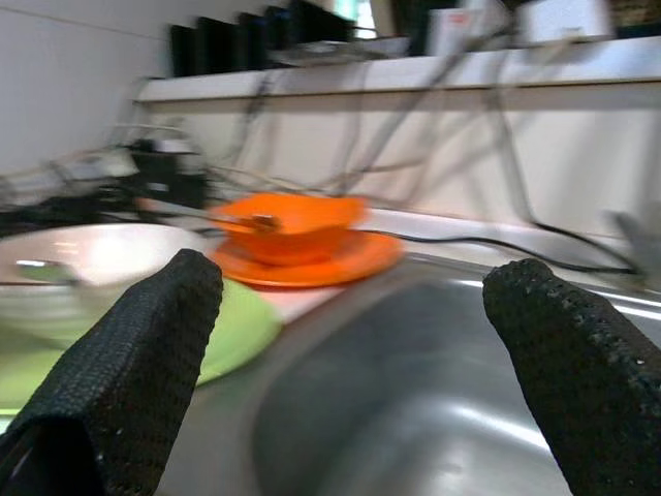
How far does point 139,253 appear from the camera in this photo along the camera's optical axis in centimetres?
37.1

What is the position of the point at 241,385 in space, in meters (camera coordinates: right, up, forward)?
(-0.057, -0.091, 0.262)

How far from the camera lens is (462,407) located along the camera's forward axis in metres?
0.460

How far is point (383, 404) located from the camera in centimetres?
42.5

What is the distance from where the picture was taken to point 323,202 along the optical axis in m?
0.548

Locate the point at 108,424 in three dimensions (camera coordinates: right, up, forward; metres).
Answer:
(-0.030, -0.025, 0.056)

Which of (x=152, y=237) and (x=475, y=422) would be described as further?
(x=475, y=422)

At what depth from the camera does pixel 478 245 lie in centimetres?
52.9

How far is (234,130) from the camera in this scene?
2.463ft

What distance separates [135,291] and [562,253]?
49.9 cm

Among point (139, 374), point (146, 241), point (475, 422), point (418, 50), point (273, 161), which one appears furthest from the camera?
point (273, 161)

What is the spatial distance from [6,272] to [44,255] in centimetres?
3.7

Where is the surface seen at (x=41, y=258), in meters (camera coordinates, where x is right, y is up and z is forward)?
(-0.236, -0.014, 0.334)

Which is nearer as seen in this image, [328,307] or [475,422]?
[328,307]

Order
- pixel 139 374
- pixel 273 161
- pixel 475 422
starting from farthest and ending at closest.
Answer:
pixel 273 161 → pixel 475 422 → pixel 139 374

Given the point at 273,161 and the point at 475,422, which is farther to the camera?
the point at 273,161

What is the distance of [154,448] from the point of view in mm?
67

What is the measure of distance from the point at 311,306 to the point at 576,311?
31.5 centimetres

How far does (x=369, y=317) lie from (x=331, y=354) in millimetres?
66

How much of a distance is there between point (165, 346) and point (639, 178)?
51.3 cm

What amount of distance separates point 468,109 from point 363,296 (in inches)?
10.90

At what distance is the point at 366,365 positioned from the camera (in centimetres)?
39.4

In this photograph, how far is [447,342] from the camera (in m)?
0.454
